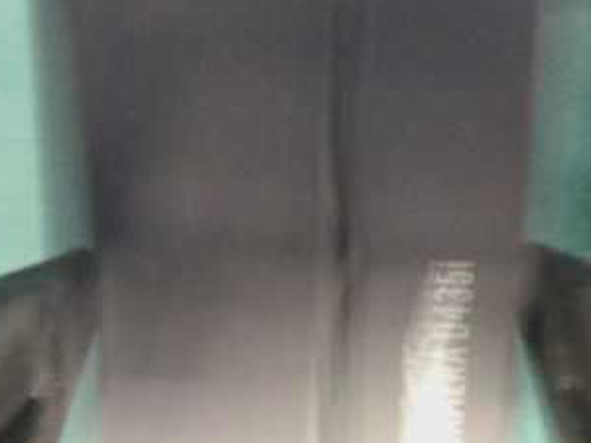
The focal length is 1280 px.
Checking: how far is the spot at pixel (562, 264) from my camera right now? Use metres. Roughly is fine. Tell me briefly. Maybe 0.15 metres.
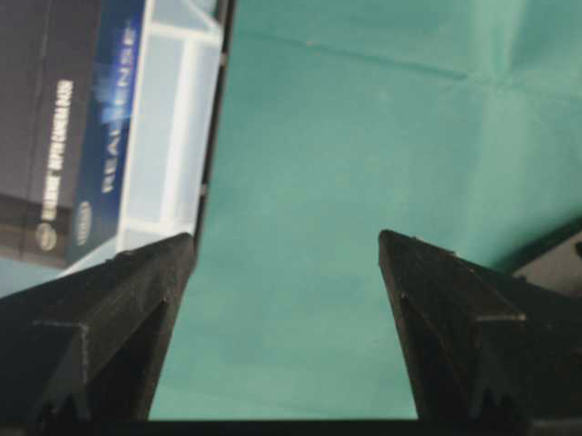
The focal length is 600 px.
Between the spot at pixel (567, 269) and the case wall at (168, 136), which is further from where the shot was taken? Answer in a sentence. The farther one is the spot at pixel (567, 269).
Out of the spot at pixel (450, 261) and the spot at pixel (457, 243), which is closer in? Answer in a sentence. The spot at pixel (450, 261) is nearer.
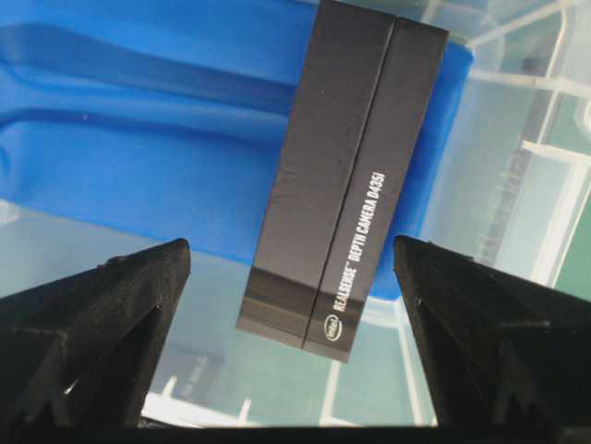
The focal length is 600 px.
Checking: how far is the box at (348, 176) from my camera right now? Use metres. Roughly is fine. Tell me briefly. Looks like 0.24 metres.
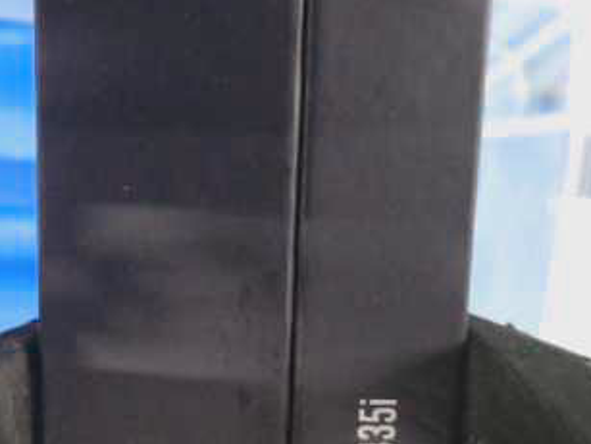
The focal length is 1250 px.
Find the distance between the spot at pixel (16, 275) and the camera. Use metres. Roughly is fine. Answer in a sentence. I'd say 0.44 metres.
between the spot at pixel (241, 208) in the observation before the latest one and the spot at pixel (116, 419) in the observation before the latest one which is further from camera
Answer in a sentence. It's the spot at pixel (241, 208) in the observation before the latest one.
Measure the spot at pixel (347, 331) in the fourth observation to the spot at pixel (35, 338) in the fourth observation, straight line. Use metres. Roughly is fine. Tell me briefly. Roughly 0.04 metres in a straight line.
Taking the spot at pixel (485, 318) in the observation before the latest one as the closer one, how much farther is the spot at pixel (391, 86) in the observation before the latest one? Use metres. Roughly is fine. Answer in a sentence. It's 0.13 metres deeper.
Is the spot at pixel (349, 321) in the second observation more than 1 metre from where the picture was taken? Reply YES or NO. NO
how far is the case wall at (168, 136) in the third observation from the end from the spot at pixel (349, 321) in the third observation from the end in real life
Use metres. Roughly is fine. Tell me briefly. Best guess: 0.23 metres.
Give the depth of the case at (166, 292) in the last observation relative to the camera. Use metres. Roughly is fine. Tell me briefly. About 0.13 metres.
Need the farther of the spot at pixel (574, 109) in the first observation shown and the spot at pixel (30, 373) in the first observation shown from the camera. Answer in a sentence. The spot at pixel (574, 109) in the first observation shown sits farther back.
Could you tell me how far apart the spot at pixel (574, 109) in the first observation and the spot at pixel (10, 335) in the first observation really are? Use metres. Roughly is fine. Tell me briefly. About 0.13 metres apart.
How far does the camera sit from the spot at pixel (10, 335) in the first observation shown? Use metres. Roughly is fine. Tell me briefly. Estimated at 0.13 metres.
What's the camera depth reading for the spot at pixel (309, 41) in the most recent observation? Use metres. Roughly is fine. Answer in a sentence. I'd say 0.13 metres.
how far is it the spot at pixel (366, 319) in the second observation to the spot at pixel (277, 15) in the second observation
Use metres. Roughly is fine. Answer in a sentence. That's roughly 0.20 metres.
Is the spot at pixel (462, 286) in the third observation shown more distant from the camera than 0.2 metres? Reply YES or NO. NO
